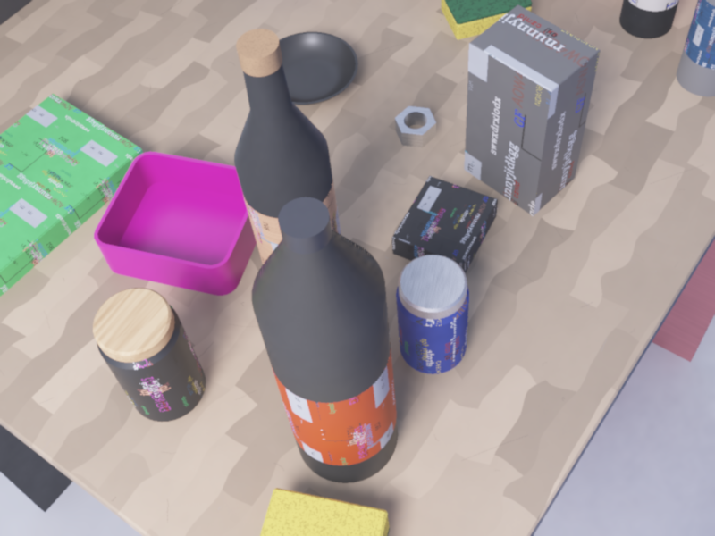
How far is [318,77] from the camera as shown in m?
1.021

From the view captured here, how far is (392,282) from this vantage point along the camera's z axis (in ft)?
2.829

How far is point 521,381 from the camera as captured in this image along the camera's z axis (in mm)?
794

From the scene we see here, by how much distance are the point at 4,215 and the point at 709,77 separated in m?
0.743

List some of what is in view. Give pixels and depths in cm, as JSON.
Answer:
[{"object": "jar", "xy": [433, 314], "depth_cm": 71.7}, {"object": "box", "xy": [527, 107], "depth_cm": 78.9}, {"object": "bottle", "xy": [329, 344], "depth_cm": 56.0}, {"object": "tray", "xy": [178, 224], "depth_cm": 91.7}]

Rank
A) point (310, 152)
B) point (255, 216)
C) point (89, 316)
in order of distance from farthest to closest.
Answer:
point (89, 316) → point (255, 216) → point (310, 152)

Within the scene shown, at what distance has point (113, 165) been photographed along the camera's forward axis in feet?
3.068

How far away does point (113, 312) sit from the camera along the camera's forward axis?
716mm

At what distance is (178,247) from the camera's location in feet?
2.957

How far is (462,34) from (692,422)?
3.387 feet

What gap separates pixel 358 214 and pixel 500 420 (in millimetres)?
261

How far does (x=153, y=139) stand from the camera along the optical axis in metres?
0.990

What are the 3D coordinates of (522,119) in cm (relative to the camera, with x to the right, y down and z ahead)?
(14.8, -13.4, 80.5)

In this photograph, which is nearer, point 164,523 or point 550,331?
point 164,523

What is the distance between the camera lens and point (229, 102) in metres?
1.014

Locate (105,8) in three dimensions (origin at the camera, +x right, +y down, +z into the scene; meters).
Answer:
(-0.315, -0.325, 1.122)

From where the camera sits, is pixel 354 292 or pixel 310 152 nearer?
pixel 354 292

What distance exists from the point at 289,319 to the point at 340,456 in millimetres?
191
